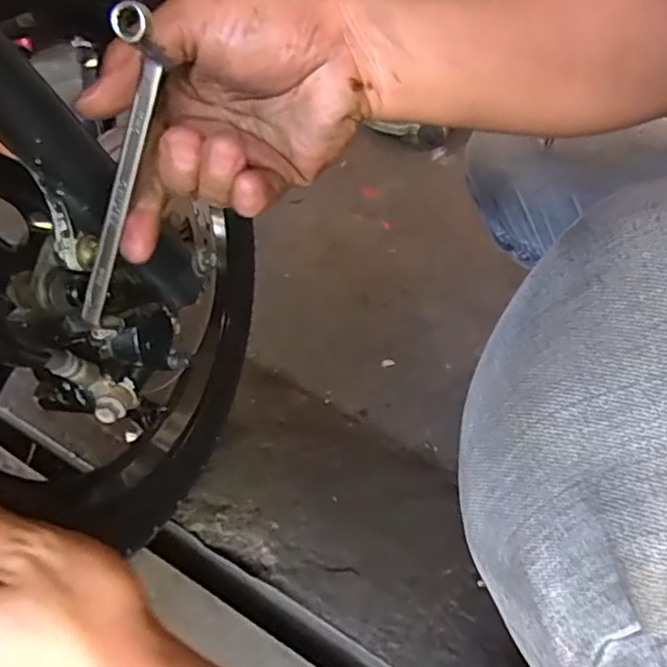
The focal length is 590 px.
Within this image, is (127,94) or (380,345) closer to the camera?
(127,94)

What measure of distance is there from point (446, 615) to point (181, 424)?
0.28 meters

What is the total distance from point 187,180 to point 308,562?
1.277 ft

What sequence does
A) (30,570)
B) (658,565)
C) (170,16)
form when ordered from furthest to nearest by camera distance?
(30,570), (170,16), (658,565)

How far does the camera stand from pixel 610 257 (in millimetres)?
139

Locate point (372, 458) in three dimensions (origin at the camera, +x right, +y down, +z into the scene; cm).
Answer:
(4.4, 13.2, 65.7)

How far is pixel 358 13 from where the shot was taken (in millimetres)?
271

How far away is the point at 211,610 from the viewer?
0.51m

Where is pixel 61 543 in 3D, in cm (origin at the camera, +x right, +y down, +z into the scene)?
(-11.8, 9.1, 28.7)

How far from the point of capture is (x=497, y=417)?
0.509 ft

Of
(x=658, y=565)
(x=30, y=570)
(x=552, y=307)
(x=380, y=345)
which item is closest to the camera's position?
(x=658, y=565)

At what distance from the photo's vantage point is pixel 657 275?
0.13 metres

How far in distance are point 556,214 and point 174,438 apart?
1.275ft

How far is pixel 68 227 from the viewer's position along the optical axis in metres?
0.34

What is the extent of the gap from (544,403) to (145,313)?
0.950ft

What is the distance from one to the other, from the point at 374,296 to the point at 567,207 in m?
0.41

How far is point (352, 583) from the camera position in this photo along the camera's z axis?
529mm

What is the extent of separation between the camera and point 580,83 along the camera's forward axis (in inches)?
12.17

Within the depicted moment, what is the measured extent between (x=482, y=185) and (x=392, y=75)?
0.31m

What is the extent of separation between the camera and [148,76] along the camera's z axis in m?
0.25

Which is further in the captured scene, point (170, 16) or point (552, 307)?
point (170, 16)

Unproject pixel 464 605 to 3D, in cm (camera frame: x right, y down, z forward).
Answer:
(11.3, 22.8, 52.4)

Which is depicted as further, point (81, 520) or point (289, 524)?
point (289, 524)
